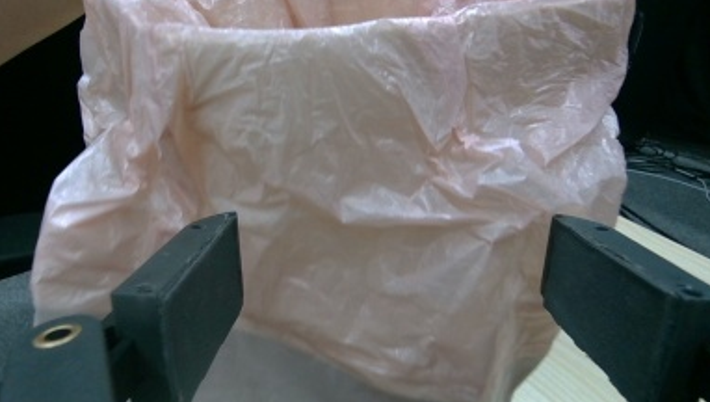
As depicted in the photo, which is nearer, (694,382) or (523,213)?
(694,382)

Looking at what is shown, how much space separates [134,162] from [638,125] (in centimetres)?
234.0

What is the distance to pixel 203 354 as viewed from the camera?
78 mm

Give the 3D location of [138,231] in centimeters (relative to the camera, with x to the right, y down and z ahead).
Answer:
(-7.0, 1.0, 13.1)

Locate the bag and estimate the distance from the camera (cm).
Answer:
(363, 172), 12.0 cm

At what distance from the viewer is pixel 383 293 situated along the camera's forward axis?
12.5 cm

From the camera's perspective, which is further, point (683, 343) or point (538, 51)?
point (538, 51)

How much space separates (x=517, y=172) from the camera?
11.0 cm

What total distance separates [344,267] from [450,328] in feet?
0.12

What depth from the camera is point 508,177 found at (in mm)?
110

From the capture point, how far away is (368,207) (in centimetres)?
12.1

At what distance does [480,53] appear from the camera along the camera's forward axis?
0.11 m

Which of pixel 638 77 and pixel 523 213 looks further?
pixel 638 77

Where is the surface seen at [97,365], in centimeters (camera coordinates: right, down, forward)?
(-3.4, 2.2, 5.3)

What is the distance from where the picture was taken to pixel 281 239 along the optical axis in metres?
0.13

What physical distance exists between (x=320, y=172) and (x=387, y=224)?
0.03 meters

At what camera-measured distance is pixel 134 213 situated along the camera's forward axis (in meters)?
0.13

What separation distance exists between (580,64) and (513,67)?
22mm
